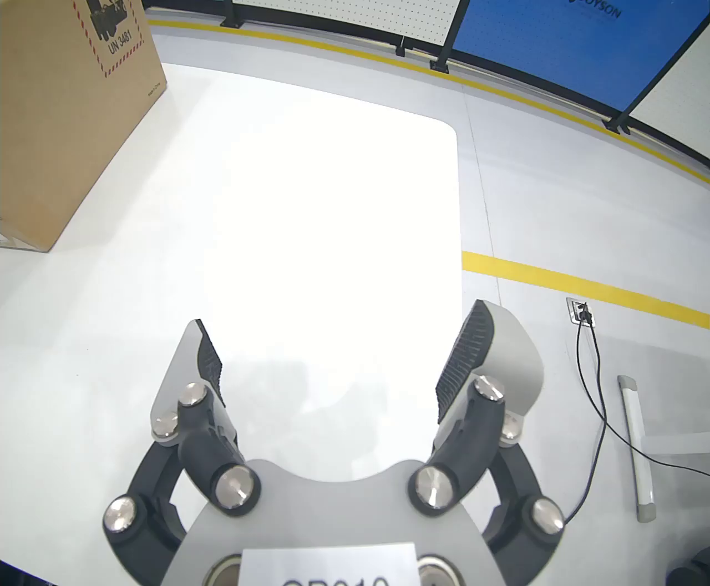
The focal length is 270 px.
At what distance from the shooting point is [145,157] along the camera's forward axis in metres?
0.314

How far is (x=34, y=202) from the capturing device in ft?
0.756

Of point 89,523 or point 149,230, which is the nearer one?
point 89,523

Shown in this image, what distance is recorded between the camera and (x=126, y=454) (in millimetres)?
196

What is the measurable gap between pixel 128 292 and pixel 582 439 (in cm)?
120.4

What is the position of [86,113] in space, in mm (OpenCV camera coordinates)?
(-259, -194, 261)

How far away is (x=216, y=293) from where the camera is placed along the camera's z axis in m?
0.256

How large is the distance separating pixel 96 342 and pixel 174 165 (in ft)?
0.701

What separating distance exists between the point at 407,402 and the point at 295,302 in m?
0.134

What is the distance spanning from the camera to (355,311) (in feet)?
0.869

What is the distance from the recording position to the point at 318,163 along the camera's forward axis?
1.122 ft

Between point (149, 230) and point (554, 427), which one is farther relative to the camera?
point (554, 427)

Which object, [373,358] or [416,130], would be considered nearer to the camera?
[373,358]

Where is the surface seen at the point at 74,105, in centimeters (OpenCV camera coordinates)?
(-25.8, -19.3, 24.6)

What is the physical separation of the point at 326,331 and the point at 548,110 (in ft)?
8.751

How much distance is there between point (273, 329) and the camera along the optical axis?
0.248 meters

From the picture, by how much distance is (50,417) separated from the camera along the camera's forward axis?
19.8cm

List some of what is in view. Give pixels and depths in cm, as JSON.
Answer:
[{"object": "box", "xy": [61, 121], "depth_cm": 23.7}]
